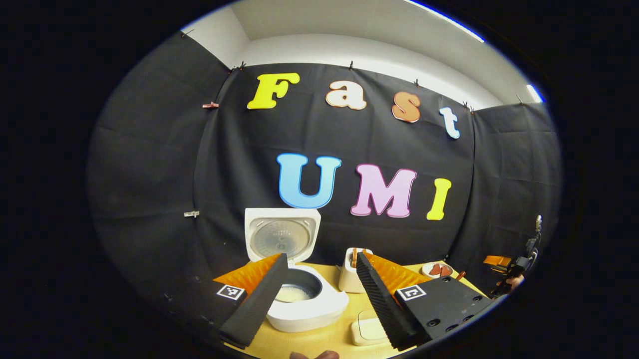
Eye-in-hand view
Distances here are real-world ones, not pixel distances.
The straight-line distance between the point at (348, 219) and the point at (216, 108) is 113.4 centimetres.
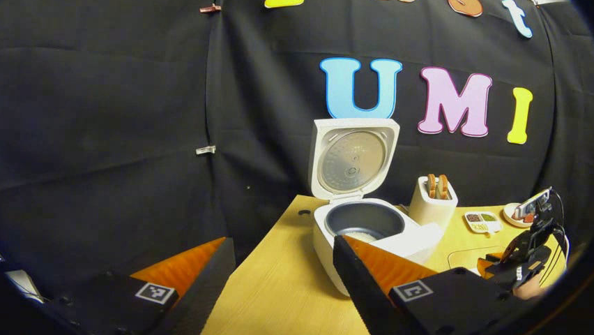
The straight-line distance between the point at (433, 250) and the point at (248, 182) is 84.8 centimetres.
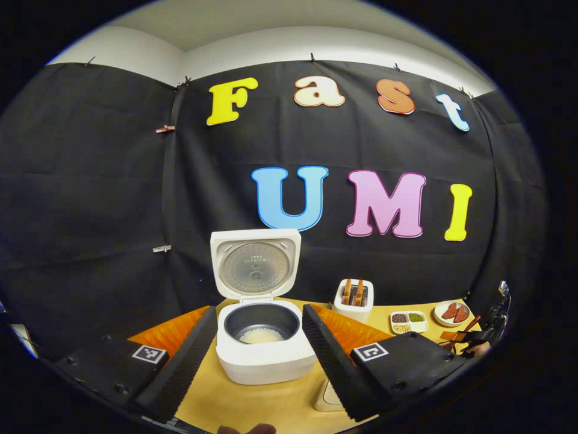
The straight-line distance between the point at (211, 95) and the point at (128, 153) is 57.6 centimetres.
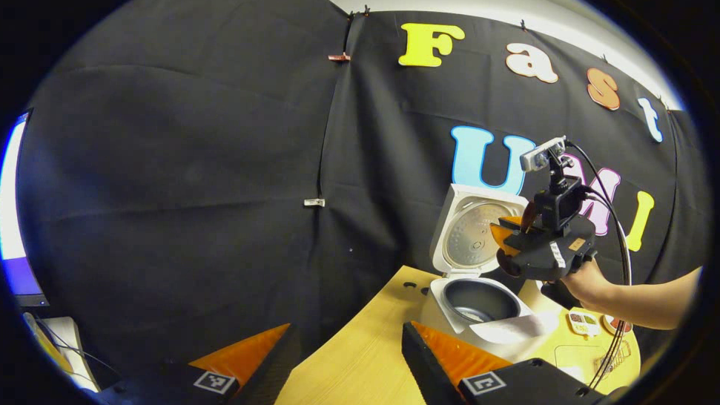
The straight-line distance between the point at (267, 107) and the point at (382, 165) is 51.1 centimetres.
